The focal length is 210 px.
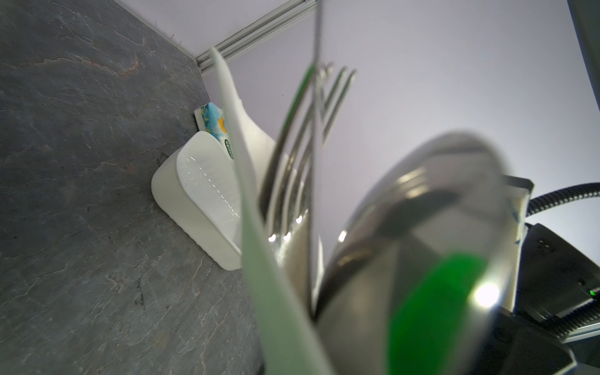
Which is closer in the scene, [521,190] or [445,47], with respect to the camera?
[521,190]

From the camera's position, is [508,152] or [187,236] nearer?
[187,236]

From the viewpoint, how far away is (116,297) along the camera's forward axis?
22.7 centimetres

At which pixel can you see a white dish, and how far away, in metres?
(194, 200), 0.297 metres

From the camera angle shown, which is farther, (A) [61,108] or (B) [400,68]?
(B) [400,68]

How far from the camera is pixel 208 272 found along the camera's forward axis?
363 mm

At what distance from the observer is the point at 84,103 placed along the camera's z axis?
0.266 metres

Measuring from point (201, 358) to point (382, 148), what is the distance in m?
0.587

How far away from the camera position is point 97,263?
221 millimetres

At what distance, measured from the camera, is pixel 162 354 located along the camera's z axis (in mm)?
251

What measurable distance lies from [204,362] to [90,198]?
24.8cm

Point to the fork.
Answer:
(292, 247)

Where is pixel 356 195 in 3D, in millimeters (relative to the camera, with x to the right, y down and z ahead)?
(160, 30, 634)

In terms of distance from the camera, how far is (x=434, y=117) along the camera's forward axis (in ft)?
1.922

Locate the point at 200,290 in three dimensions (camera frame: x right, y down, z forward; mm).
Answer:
(-163, 156, 332)

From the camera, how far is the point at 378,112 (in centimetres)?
60.6

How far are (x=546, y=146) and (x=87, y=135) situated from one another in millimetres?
952

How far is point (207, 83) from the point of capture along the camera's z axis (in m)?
0.622

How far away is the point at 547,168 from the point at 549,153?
0.036 m
